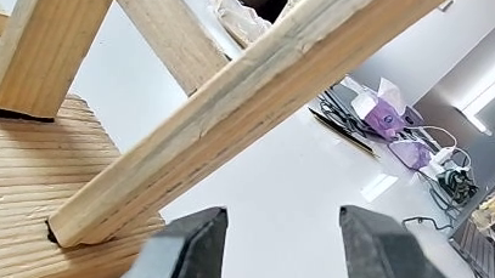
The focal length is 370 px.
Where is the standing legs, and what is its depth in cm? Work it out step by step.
Location: (269, 52)
Edge pixels: (256, 42), (306, 102)
Apparent span = √((306 − 256)² + (102 − 42)²) = 78 px
True span ≈ 2.6 cm
Distance = focal length × true span ÷ apparent span = 370 × 2.6 ÷ 78 = 12.3 cm
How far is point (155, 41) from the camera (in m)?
0.164
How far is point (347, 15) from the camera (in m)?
0.115
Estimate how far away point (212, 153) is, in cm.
14.5
